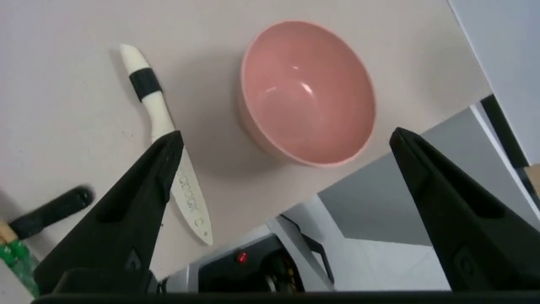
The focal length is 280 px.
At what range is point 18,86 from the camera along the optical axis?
9.36 inches

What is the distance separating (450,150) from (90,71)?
2.173 feet

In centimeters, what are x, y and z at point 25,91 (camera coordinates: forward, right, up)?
(23.9, -21.3, 5.6)

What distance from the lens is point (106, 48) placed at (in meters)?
0.27

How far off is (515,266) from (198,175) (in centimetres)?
25.0

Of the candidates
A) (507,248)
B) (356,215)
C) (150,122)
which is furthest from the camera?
(356,215)

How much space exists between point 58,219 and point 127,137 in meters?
0.09

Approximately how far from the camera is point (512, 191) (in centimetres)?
53.7

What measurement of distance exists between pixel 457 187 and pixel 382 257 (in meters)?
1.31

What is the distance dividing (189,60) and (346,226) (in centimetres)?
94.7

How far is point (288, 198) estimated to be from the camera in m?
0.31

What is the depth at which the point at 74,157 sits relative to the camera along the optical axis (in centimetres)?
24.2

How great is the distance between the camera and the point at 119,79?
0.27 meters

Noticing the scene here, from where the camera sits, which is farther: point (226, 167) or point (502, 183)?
point (502, 183)

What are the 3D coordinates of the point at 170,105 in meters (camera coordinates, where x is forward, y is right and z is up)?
(0.284, -0.101, 0.052)

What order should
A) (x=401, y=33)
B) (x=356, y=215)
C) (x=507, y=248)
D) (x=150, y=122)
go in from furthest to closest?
(x=356, y=215) > (x=401, y=33) > (x=150, y=122) > (x=507, y=248)

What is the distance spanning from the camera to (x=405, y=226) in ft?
2.66

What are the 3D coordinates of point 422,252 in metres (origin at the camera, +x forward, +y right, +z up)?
(1.341, 0.758, -0.474)

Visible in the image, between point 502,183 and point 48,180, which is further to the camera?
point 502,183

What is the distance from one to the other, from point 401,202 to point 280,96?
0.61 meters

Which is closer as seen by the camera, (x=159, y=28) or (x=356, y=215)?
(x=159, y=28)

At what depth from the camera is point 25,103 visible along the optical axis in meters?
0.24

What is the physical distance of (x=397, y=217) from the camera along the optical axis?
814 mm
